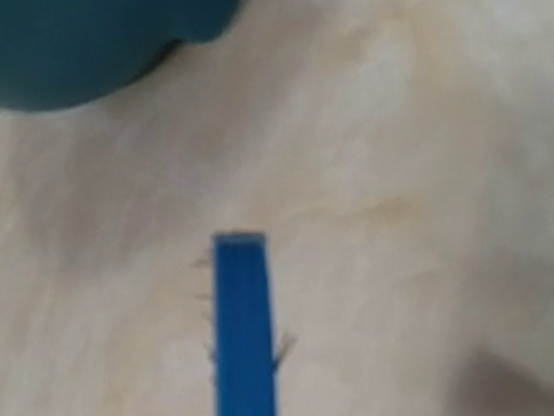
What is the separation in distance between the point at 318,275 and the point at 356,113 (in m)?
0.047

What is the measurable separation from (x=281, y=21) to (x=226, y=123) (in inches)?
1.53

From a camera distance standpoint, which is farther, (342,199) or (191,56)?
(191,56)

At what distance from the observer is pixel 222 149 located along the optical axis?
32.8 centimetres

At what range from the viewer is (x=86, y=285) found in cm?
38.3

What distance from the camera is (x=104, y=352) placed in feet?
1.168

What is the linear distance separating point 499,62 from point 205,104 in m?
0.136

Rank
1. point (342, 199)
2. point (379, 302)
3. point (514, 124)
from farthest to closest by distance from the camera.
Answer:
point (342, 199), point (379, 302), point (514, 124)

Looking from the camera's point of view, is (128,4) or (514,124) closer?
(514,124)

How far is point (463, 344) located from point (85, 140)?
0.247 m

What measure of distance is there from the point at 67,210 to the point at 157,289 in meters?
0.098

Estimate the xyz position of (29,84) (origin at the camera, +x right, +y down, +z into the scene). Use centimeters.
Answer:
(-9.1, -4.6, 35.4)

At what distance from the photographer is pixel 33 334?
1.350 feet

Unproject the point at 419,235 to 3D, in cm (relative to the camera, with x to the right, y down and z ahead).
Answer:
(3.5, 0.7, 24.1)

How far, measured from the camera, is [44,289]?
0.416 m

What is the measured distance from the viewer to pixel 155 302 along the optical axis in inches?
13.21

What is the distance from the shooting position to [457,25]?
252mm

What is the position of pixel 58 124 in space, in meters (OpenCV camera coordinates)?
(-0.103, -0.040, 0.453)

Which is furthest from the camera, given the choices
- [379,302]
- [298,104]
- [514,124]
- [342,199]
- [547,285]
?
[298,104]

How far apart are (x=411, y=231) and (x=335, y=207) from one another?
0.109ft

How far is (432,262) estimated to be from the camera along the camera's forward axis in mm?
234

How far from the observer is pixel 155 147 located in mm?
367

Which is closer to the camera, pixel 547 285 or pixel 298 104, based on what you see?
pixel 547 285
